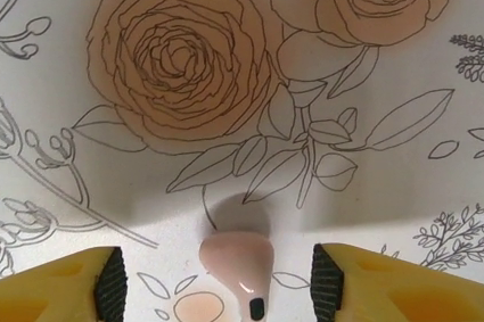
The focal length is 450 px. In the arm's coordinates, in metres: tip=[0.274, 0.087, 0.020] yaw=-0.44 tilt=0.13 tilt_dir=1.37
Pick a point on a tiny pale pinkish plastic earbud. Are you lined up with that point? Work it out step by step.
Tiny pale pinkish plastic earbud: pixel (237, 256)
Spot straight below the gripper: (220, 245)
Gap right in the picture ≈ 0.004 m
Gap up in the picture ≈ -0.001 m
Picture right, in the arm's axes = (cos(yaw), sin(yaw)) = (cos(-0.44), sin(-0.44)) = (0.905, -0.426)
Picture up, in the arm's axes = (-sin(yaw), cos(yaw)) = (0.426, 0.905)
Move = gap right × picture right + gap up × picture up = 0.004 × (0.905, -0.426) + (-0.001) × (0.426, 0.905) = (0.003, -0.003) m
New position = tip + move = (0.274, 0.087) + (0.003, -0.003) = (0.277, 0.084) m
Length of the move = √(0.003² + (-0.003)²) = 0.004 m
Lined up (within 0.02 m)? 0.004 < 0.02, so yes
